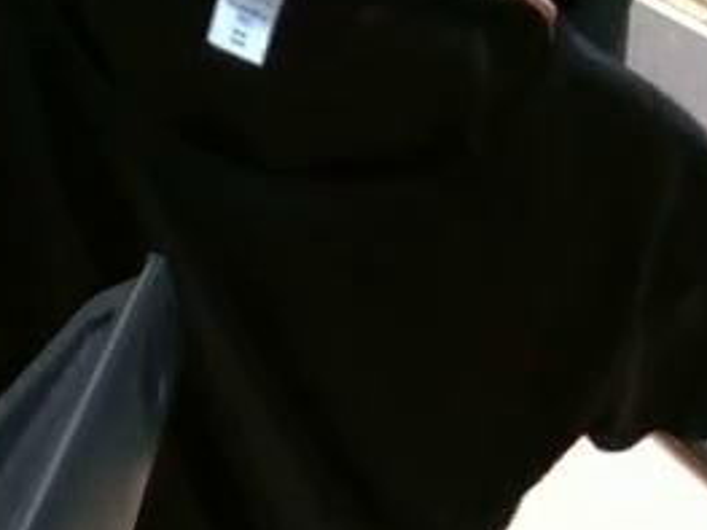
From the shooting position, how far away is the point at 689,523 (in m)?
1.296

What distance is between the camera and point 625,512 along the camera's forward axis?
4.312 feet

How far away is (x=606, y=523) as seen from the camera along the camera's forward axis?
4.286 feet

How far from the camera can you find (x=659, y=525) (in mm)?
1295
